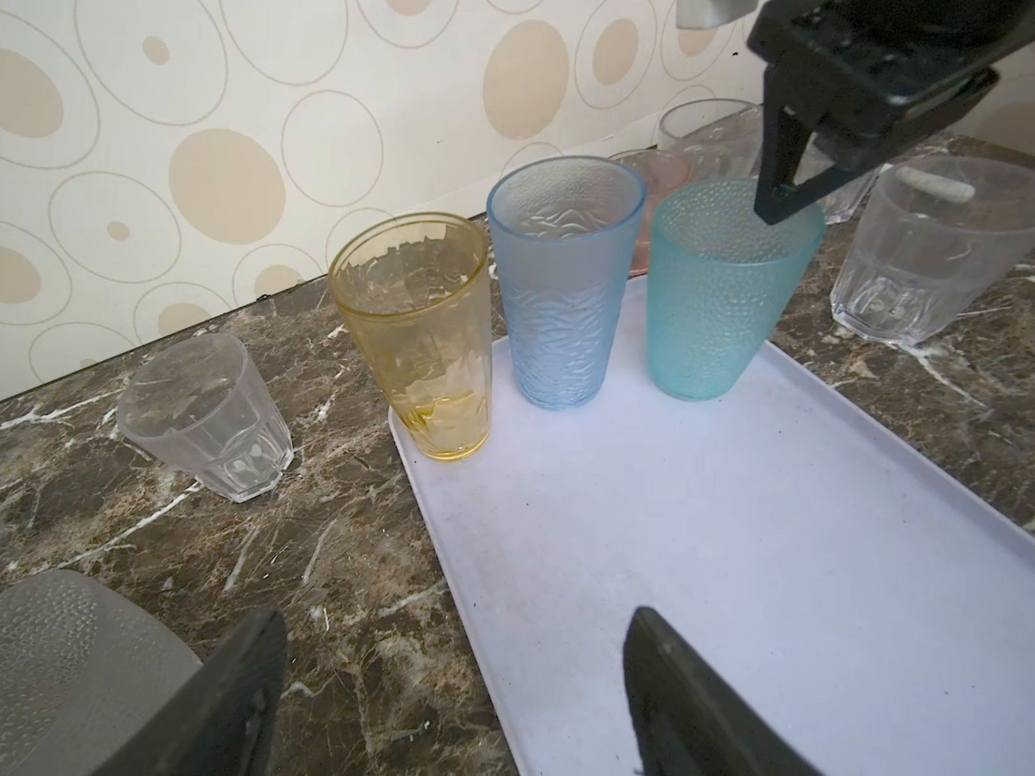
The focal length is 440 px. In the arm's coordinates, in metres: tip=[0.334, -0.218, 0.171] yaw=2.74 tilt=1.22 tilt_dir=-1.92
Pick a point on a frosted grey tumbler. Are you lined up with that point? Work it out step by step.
Frosted grey tumbler: at (37, 671)
Spot straight below the gripper: (499, 740)
Gap right in the picture: about -0.177 m
Gap up in the picture: about 0.016 m
Picture right, in the arm's axes = (cos(yaw), sin(yaw)) = (cos(2.74), sin(2.74)) = (-0.920, 0.391)
Picture up, in the arm's axes = (-sin(yaw), cos(yaw)) = (-0.391, -0.920)
Move = gap right * picture right + gap up * picture up = -0.177 * (-0.920, 0.391) + 0.016 * (-0.391, -0.920) = (0.157, -0.084) m
New position = tip + move = (0.334, -0.218) + (0.157, -0.084) = (0.491, -0.302) m
Distance to move = sqrt(0.157^2 + (-0.084)^2) = 0.178 m
Lined up (within 0.02 m)? 0.178 >= 0.02, so no
